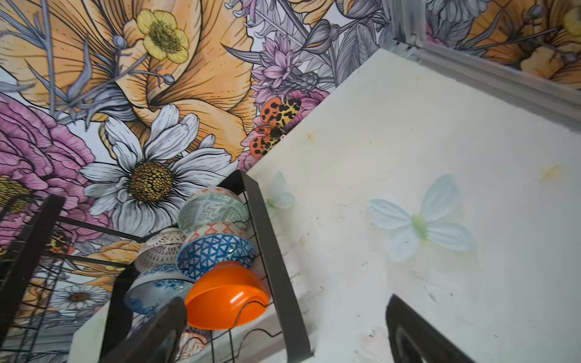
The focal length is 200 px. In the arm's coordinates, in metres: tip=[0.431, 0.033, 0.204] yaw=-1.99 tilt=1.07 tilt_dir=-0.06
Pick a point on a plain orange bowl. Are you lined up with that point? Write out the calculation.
Plain orange bowl: at (224, 296)
Where the gripper would land if lowered vertically: (372, 309)
Offset right in the image ≈ -0.186 m
Offset up in the image ≈ 0.018 m
Image right, in the arm's axes = (cos(yaw), sin(yaw)) = (cos(-1.99), sin(-1.99)) = (-0.407, -0.913)
Image up, in the arm's axes = (-sin(yaw), cos(yaw)) = (0.913, -0.407)
Move = offset right * image right + offset up * image up = -0.186 * (-0.407, -0.913) + 0.018 * (0.913, -0.407) = (0.092, 0.162) m
Goal = tip + move = (0.431, 0.033) + (0.092, 0.162) = (0.523, 0.195) m
Distance to move = sqrt(0.092^2 + 0.162^2) = 0.186 m
Lined up (within 0.02 m)? 0.186 >= 0.02, so no
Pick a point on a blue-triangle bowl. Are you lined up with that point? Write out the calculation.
Blue-triangle bowl: at (217, 251)
Where the gripper would land if lowered vertically: (372, 309)
Offset right in the image ≈ -0.183 m
Offset up in the image ≈ 0.072 m
Image right, in the arm's axes = (cos(yaw), sin(yaw)) = (cos(-1.99), sin(-1.99)) = (-0.407, -0.913)
Image up, in the arm's axes = (-sin(yaw), cos(yaw)) = (0.913, -0.407)
Move = offset right * image right + offset up * image up = -0.183 * (-0.407, -0.913) + 0.072 * (0.913, -0.407) = (0.140, 0.138) m
Goal = tip + move = (0.431, 0.033) + (0.140, 0.138) = (0.571, 0.171) m
Distance to move = sqrt(0.140^2 + 0.138^2) = 0.197 m
Lined up (within 0.02 m)? 0.197 >= 0.02, so no
